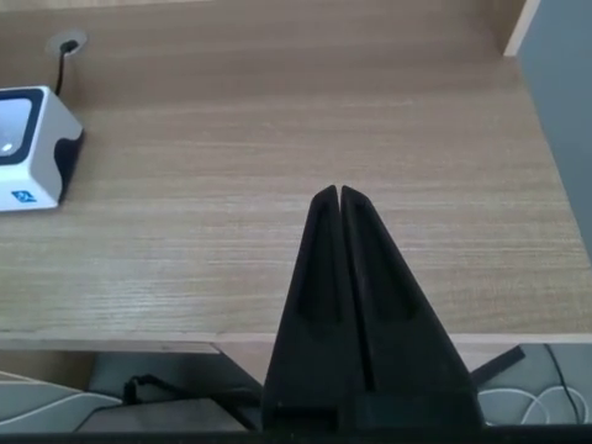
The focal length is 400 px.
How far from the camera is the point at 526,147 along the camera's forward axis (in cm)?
41.7

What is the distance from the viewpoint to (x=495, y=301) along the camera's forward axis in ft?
1.105

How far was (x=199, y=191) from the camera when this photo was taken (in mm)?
415

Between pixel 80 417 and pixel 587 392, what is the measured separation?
47.12 inches

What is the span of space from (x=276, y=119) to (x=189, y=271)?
200mm

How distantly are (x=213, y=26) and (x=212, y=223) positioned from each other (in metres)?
0.320

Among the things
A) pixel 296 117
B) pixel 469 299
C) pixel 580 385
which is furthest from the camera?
pixel 580 385

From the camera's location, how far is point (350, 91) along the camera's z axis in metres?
0.471

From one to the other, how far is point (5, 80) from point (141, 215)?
1.039 feet

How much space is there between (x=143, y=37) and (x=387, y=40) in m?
0.332

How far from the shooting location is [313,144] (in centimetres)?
43.5

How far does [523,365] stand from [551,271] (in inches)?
30.13

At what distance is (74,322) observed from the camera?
1.162ft

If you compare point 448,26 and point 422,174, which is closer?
point 422,174

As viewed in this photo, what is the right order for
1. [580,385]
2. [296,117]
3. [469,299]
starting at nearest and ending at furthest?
[469,299] → [296,117] → [580,385]

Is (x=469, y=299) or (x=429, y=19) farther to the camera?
(x=429, y=19)

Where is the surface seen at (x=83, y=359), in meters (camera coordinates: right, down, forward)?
(-0.532, 0.345, 1.015)

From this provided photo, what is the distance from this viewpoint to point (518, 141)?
1.383 feet

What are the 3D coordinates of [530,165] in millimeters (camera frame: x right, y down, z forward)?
(239, -57, 404)

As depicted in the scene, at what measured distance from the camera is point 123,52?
0.545 m

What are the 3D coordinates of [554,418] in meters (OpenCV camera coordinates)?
(0.593, 0.452, 0.909)

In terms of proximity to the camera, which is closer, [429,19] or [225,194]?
[225,194]

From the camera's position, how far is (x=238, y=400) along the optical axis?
96.1 centimetres
